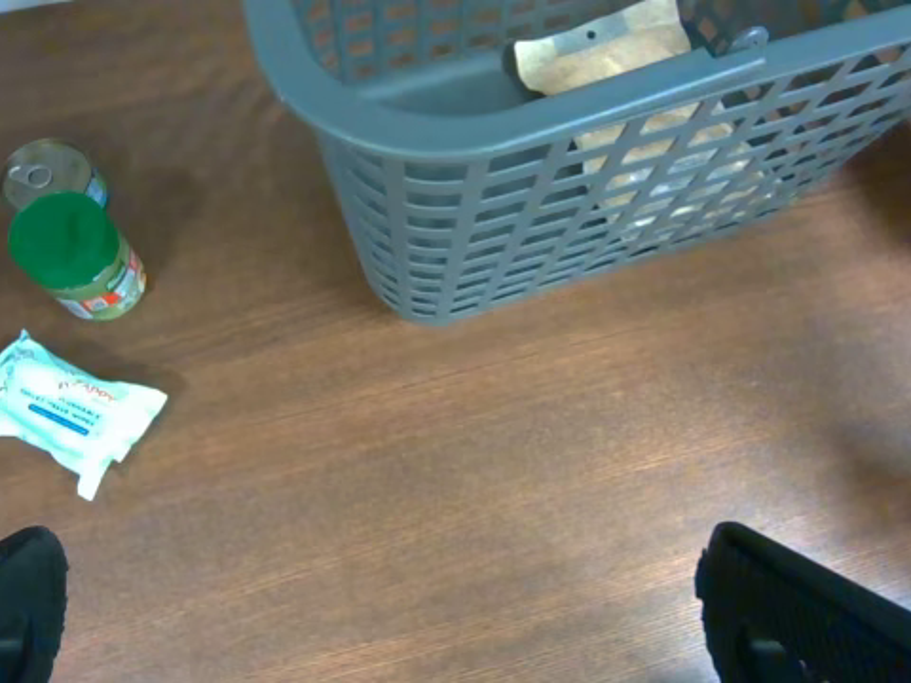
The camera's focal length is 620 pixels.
Prompt: What's the remaining forward stroke to the container @ (71, 249)? A rough figure will do.
Response: 33 cm

Prompt: Does reaching the container @ (71, 249) mean moving the hand left or right?
Response: left

